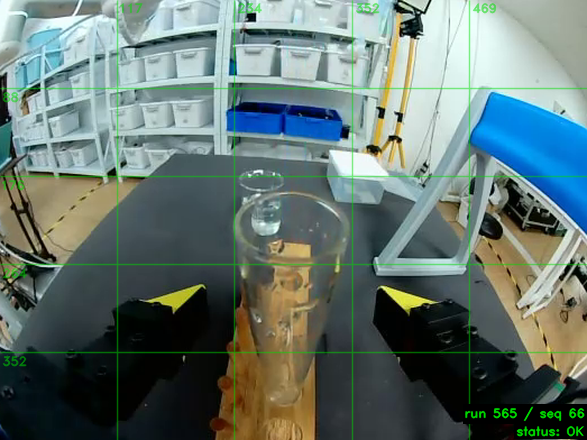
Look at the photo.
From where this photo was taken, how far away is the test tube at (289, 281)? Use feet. about 0.2 feet
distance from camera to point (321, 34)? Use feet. about 4.6 feet
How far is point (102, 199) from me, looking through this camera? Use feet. about 5.5 feet
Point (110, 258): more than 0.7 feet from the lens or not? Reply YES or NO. YES
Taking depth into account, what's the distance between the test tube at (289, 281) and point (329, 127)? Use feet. about 5.5 feet
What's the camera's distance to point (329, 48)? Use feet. about 4.2 feet
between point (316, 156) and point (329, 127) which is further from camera point (316, 156)
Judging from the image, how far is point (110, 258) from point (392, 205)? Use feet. about 1.7 feet
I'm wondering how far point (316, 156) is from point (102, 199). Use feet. about 6.9 feet
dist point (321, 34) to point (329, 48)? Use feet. about 1.0 feet
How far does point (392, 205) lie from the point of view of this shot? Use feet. about 1.5 feet
